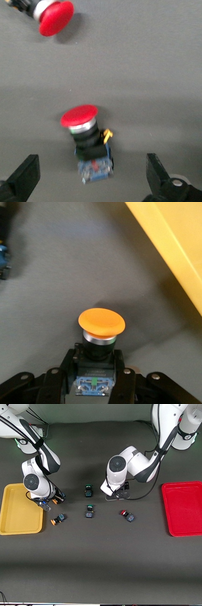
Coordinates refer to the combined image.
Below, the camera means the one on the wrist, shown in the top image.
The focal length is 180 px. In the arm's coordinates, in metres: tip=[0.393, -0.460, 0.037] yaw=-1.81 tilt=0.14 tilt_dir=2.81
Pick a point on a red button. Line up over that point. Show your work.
Red button: pixel (87, 142)
Going straight down, the gripper lands at: (95, 153)
Error right in the image ≈ -0.007 m
Error up in the image ≈ 0.012 m
Image right, in the arm's axes = (cos(yaw), sin(yaw)) = (cos(-1.81), sin(-1.81)) = (-0.237, -0.972)
Image up, in the arm's axes = (-sin(yaw), cos(yaw)) = (0.972, -0.237)
Move = error right × image right + error up × image up = -0.007 × (-0.237, -0.972) + 0.012 × (0.972, -0.237) = (0.013, 0.004) m
New position = tip + move = (0.393, -0.460) + (0.013, 0.004) = (0.406, -0.456) m
Distance to move = √(0.013² + 0.004²) = 0.014 m
Lined up before moving (within 0.02 m)? 0.014 < 0.02, so yes
